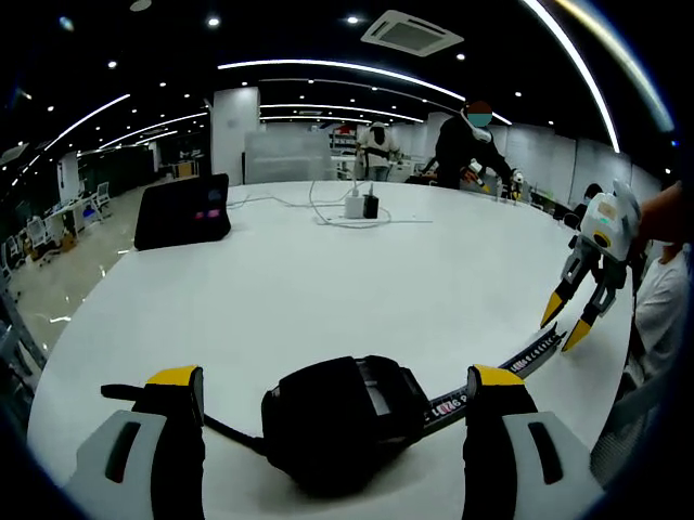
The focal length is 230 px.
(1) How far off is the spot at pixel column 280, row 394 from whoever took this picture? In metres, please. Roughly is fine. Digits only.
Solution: 0.1
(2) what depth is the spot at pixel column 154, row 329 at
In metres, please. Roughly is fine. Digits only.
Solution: 0.2
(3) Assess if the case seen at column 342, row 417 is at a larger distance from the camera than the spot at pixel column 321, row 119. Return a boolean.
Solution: False
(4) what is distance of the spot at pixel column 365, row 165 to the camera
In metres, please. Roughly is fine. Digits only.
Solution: 2.8
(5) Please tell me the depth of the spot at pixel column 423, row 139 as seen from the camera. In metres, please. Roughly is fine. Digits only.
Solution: 5.3
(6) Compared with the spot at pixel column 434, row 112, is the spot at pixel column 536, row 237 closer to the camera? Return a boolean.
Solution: True
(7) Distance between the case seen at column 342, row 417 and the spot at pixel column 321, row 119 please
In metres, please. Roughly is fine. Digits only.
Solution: 6.3
